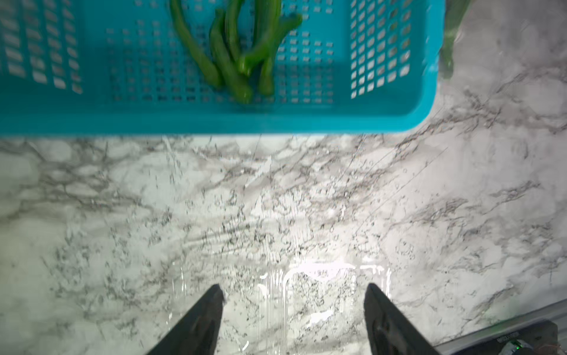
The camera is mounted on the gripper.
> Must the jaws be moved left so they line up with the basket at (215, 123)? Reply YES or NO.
YES
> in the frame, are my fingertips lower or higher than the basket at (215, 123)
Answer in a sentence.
The fingertips are lower in the frame.
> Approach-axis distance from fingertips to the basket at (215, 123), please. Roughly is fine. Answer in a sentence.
The forward offset of the basket at (215, 123) from the gripper's fingertips along the gripper's pointing direction is 8 centimetres.
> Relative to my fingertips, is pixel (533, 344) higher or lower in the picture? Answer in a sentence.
In the picture, pixel (533, 344) appears lower than the fingertips.
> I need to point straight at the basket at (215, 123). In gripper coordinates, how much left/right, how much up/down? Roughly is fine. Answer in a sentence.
The sideways and vertical offset from the gripper's axis to the basket at (215, 123) is 5 centimetres left and 6 centimetres up.
